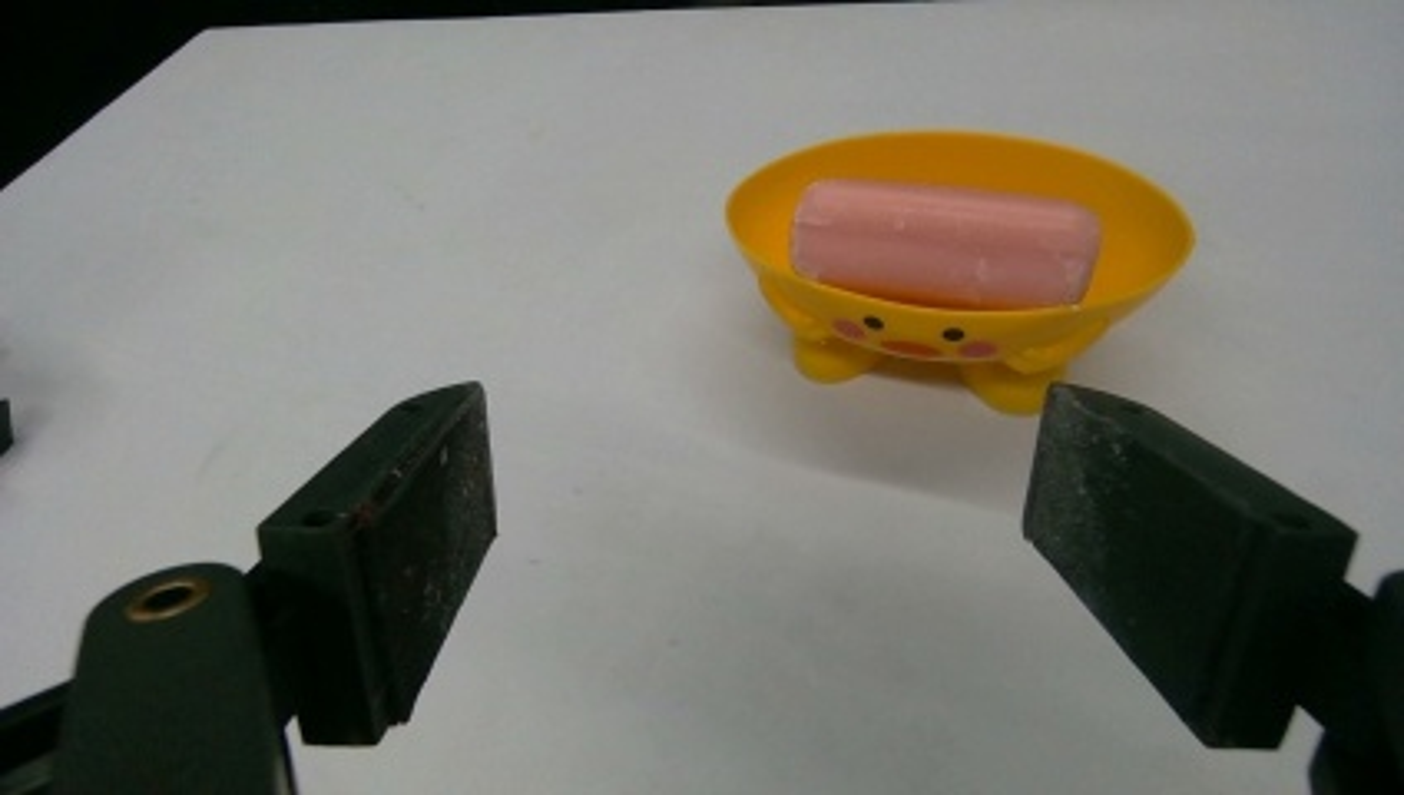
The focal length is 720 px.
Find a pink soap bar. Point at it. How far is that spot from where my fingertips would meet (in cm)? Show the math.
Where the fingertips would meet: pixel (757, 439), depth ≈ 11.2 cm
Pink soap bar: pixel (899, 240), depth ≈ 18.6 cm
Ahead = object depth - fingertip depth = 18.6 - 11.2 = 7.4 cm
Right of the fingertips ≈ 4.3 cm
Down from the fingertips ≈ -4.7 cm
Distance = √(ahead² + right² + down²) = √(7.4² + 4.3² + (-4.7)²) = 9.8 cm
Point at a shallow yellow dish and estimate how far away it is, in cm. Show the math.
Location: (1011, 349)
Edge pixels: (730, 226), (1148, 297)
Span in pixels = √((1148 - 730)² + (297 - 226)²) = 424 px
Physical span ≈ 11.5 cm
Depth = focal length × physical span / span in pixels = 720 × 11.5 / 424 = 19.5 cm
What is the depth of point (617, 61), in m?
0.403
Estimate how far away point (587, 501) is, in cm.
24.0
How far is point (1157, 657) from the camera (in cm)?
7.6
